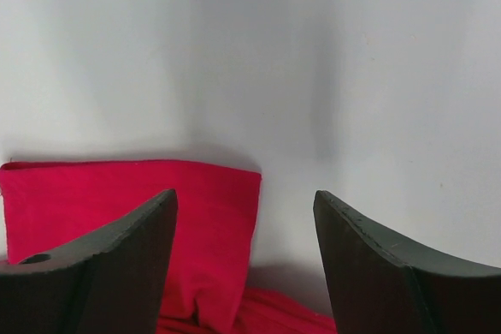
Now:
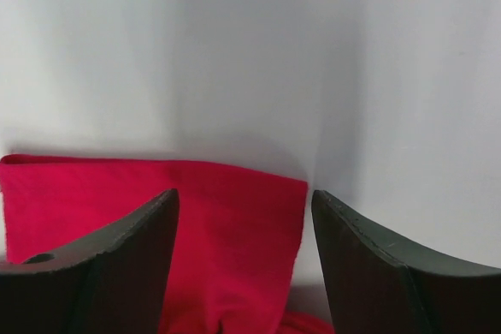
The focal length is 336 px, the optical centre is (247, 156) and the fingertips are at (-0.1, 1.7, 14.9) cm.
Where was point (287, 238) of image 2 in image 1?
[245, 222]
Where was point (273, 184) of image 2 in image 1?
[230, 175]
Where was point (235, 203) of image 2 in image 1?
[200, 193]
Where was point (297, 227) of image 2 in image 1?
[253, 213]
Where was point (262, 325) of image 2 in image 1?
[227, 300]
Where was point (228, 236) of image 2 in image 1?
[194, 221]
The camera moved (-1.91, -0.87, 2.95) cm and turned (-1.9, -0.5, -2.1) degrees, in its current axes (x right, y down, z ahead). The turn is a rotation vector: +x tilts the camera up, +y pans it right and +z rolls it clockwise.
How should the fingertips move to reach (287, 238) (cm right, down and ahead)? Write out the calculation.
Match in image 1: (245, 222)
Lens distortion: small
Corrected for the turn = (245, 222) rotated by (1.9, 0.5, 2.1) degrees = (246, 210)
Parallax in x = 246 − 287 = -41 px
Pixels from centre = 246 − 247 = -1 px
Depth = (focal length × move right − pixels from centre × move ahead) ÷ parallax = (336 × (-1.91) − (-1) × 2.95) ÷ (-41) = (-641.76 − (-2.95)) ÷ (-41) = -638.81 ÷ (-41) = 15.6 cm
Right of the camera = (x − centre x) × depth ÷ focal length = (287 − 247) × 15.6 ÷ 336 = 1.9 cm
Down from the camera = (y − centre y) × depth ÷ focal length = (238 − 156) × 15.6 ÷ 336 = 3.8 cm
Offset = (right, down, depth) − fingertips = (1.9, 3.8, 15.6) − (-0.1, 1.7, 14.9) = (2.0, 2.1, 0.7) cm
Would closing now pinch that exact spot? no
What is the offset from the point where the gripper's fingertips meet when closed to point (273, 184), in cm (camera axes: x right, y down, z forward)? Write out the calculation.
Match in image 1: (230, 175)
Lens distortion: small
Corrected for the turn = (230, 175) rotated by (1.9, 0.5, 2.1) degrees = (232, 163)
Parallax in x = 232 − 273 = -41 px
Pixels from centre = 232 − 247 = -15 px
Depth = (focal length × move right − pixels from centre × move ahead) ÷ parallax = (336 × (-1.91) − (-15) × 2.95) ÷ (-41) = (-641.76 − (-44.25)) ÷ (-41) = -597.51 ÷ (-41) = 14.6 cm
Right of the camera = (x − centre x) × depth ÷ focal length = (273 − 247) × 14.6 ÷ 336 = 1.1 cm
Down from the camera = (y − centre y) × depth ÷ focal length = (184 − 156) × 14.6 ÷ 336 = 1.2 cm
Offset = (right, down, depth) − fingertips = (1.1, 1.2, 14.6) − (-0.1, 1.7, 14.9) = (1.2, -0.5, -0.3) cm
Would closing now pinch that exact spot? yes
